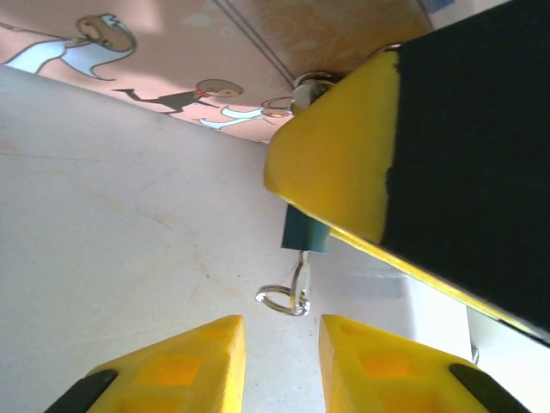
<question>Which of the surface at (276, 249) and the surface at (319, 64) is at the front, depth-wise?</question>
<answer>the surface at (319, 64)</answer>
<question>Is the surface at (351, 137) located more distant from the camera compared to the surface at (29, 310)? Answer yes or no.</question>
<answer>no</answer>
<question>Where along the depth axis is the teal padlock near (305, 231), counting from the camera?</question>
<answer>81 mm</answer>
